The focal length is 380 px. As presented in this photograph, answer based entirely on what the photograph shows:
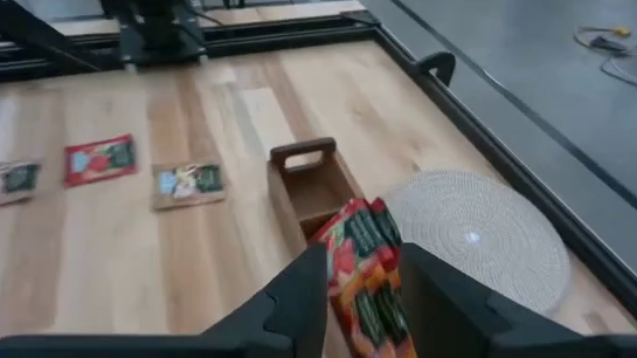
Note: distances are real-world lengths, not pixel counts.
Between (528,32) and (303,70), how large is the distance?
3.15 m

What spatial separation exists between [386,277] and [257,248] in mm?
143

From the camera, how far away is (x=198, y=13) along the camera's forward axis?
68.8 centimetres

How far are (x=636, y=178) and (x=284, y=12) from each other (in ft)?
6.82

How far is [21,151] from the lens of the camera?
0.45 m

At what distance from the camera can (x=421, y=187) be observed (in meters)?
0.43

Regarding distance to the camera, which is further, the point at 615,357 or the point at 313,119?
the point at 313,119

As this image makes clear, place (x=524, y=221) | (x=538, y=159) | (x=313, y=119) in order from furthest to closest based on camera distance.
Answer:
(x=538, y=159) → (x=313, y=119) → (x=524, y=221)

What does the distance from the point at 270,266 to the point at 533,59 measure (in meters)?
3.02

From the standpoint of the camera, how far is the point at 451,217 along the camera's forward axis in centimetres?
40.7

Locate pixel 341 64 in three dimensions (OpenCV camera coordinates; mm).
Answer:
(39, -189, 637)

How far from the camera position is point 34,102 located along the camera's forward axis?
0.52m

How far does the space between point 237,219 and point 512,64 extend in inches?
110.83

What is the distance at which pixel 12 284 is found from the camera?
33.4cm

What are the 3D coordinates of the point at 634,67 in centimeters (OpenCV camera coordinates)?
(230.5, -81.5, 272.3)

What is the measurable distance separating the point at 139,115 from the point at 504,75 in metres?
2.60

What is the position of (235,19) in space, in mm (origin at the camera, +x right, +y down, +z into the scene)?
(-151, -290, 703)

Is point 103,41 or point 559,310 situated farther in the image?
point 103,41

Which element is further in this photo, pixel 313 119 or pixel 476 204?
pixel 313 119

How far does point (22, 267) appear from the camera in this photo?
13.63 inches

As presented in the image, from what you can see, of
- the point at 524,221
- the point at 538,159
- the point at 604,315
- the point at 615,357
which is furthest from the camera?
the point at 538,159

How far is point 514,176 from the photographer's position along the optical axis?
0.45 m

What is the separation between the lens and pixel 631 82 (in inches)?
101.75
